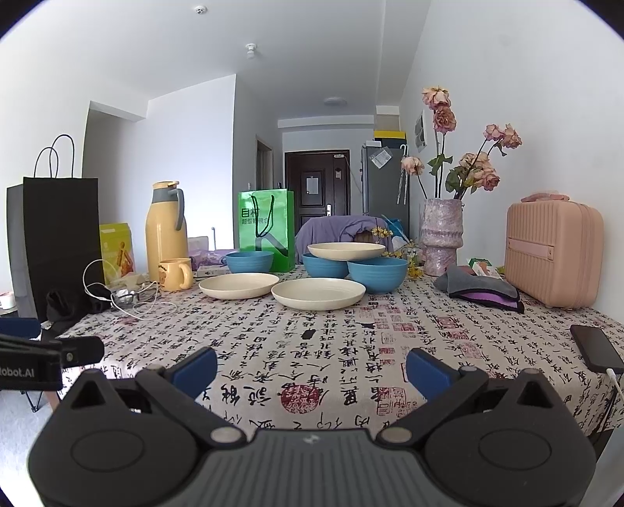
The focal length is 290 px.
Query: the depth at the spot at (338, 148)? Give it in m. Tell me briefly.
Result: Looking through the camera, the spot at (338, 148) is about 4.75 m away.
Query: Work out how far the spot at (292, 473) is from the camera's viewpoint. Give it in m. Tell me briefly.
Result: Relative to the camera, the spot at (292, 473) sits at a depth of 0.04 m.
Query: How far off is the spot at (210, 158) from whoever took this picture? Give it in m. Tell me briefly.
Result: Looking through the camera, the spot at (210, 158) is about 2.94 m away.
Query: Where along the depth axis is the spot at (243, 96), counting from the camera? Give it in m. Tell me briefly.
Result: Looking through the camera, the spot at (243, 96) is about 2.99 m away.
